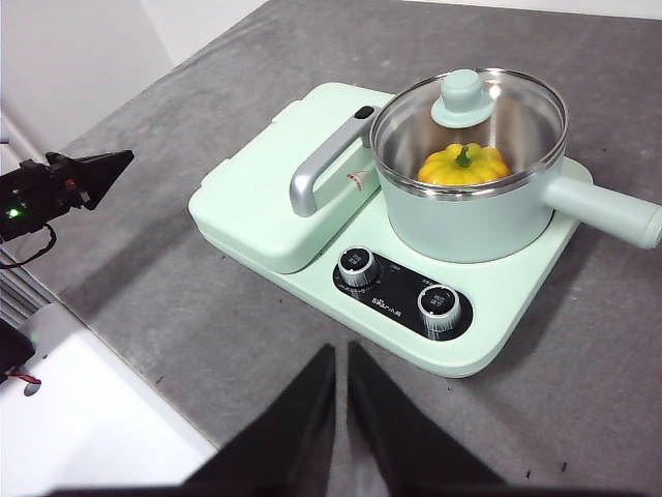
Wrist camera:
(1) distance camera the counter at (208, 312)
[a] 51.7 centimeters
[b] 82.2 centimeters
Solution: [a] 51.7 centimeters
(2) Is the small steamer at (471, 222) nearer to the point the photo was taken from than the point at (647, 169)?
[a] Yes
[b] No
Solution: [a] Yes
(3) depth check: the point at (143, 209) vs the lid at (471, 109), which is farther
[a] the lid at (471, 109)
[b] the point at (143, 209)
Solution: [b] the point at (143, 209)
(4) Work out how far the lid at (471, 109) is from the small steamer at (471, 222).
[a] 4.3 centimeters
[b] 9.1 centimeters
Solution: [b] 9.1 centimeters
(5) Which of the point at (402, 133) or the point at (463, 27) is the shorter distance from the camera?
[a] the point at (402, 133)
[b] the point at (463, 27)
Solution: [a] the point at (402, 133)
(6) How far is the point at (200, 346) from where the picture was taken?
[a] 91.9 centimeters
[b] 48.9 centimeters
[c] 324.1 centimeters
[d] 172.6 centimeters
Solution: [b] 48.9 centimeters
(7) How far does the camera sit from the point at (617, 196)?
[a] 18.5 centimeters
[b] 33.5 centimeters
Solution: [b] 33.5 centimeters
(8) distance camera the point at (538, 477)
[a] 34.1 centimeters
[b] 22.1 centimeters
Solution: [a] 34.1 centimeters
